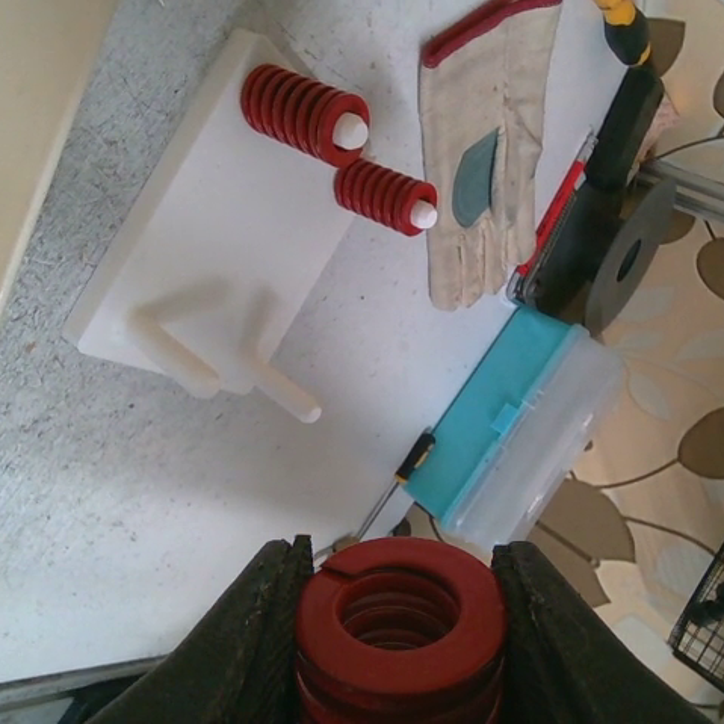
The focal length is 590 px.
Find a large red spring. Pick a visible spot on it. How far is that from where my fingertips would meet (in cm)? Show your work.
Where the fingertips would meet: pixel (407, 575), depth ≈ 9.5 cm
Large red spring: pixel (304, 112), depth ≈ 23.9 cm
Forward = object depth − fingertip depth = 23.9 − 9.5 = 14.4 cm
Right of the fingertips ≈ -4.1 cm
Down from the fingertips ≈ -13.8 cm
Distance = √(forward² + right² + down²) = √(14.4² + (-4.1)² + (-13.8)²) = 20.4 cm
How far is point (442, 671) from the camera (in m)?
0.07
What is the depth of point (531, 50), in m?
0.41
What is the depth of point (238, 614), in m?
0.07
